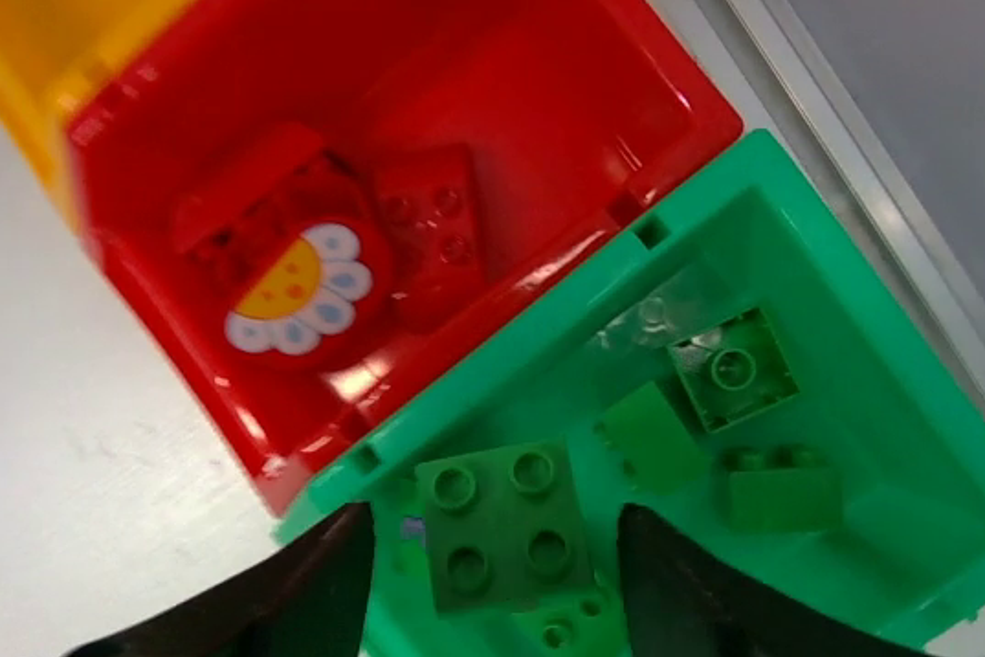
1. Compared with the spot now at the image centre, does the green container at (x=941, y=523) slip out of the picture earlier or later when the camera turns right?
later
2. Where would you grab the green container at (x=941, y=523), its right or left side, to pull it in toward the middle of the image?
left
